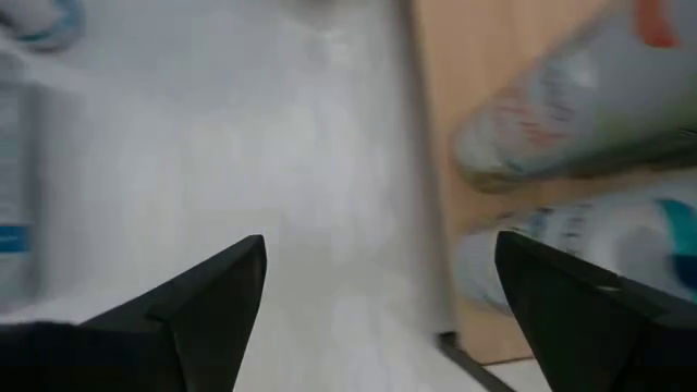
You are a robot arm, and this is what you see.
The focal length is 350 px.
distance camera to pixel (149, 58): 10.2 in.
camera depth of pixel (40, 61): 9.9 in.
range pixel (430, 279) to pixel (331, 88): 6.4 in.
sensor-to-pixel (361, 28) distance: 11.1 in.
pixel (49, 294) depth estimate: 9.0 in.
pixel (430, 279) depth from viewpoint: 10.2 in.
